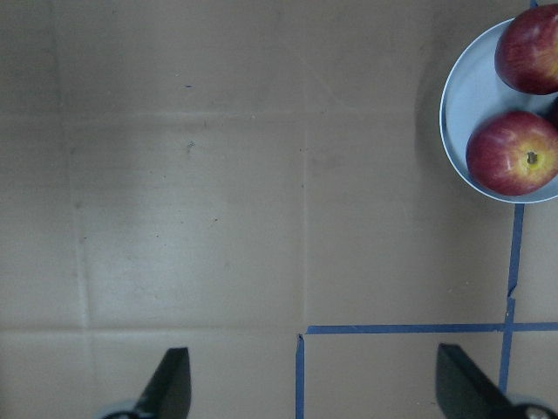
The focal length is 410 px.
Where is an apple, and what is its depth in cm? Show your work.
Location: (512, 148)
Endpoints: (511, 111), (511, 195)
Apparent size = 195 - 111 = 84 px
Actual size ≈ 7.8 cm
Distance from the camera = focal length · actual size / apparent size = 410 · 7.8 / 84 = 38.1 cm
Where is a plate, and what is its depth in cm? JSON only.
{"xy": [475, 95], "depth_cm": 41.1}
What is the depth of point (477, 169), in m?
0.389
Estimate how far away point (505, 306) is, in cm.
45.2
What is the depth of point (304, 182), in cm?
43.1
